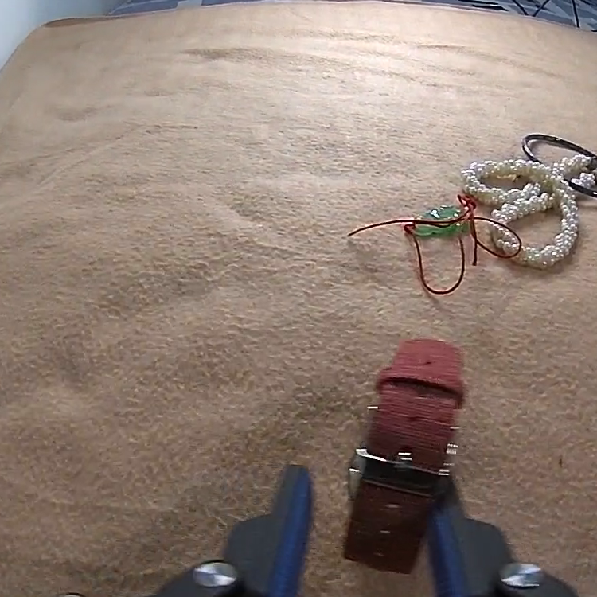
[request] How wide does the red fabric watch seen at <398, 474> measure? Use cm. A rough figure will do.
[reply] 2 cm
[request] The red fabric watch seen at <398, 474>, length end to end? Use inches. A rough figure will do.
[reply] 2 in
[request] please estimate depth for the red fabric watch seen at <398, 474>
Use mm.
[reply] 106 mm
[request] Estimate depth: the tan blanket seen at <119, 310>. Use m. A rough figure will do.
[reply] 0.18 m
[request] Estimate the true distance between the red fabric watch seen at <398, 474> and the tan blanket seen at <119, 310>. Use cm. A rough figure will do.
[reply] 14 cm
